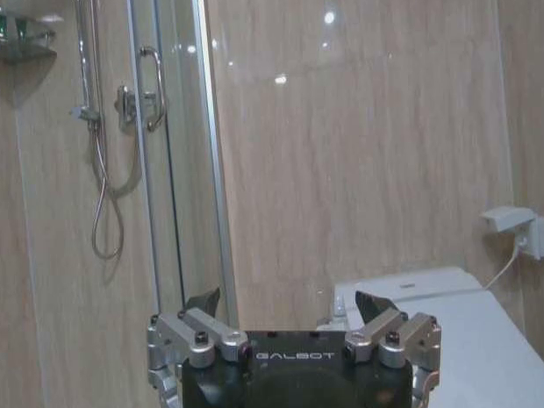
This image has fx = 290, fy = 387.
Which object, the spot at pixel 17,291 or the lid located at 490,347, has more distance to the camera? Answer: the spot at pixel 17,291
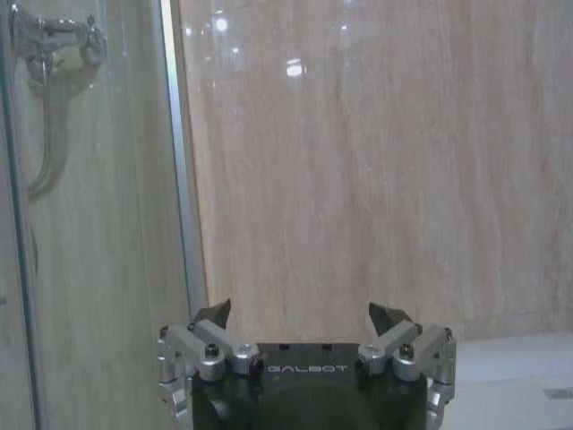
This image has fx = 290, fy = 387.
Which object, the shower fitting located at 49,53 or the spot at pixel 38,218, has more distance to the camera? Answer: the spot at pixel 38,218
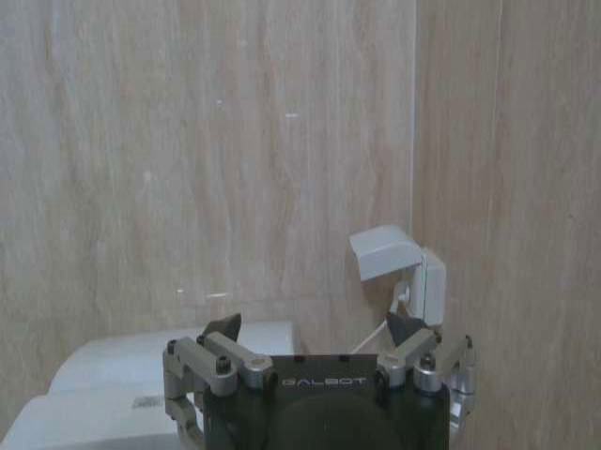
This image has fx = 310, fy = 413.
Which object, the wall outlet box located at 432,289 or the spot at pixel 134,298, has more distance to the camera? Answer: the spot at pixel 134,298
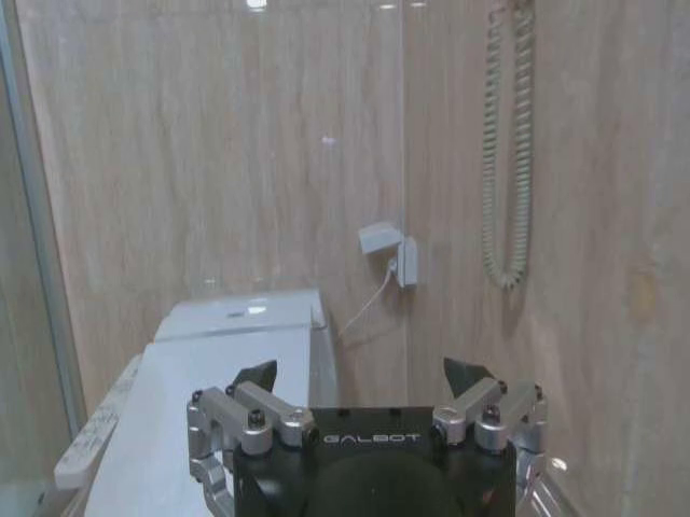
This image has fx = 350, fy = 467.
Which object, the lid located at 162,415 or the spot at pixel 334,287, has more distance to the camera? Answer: the spot at pixel 334,287
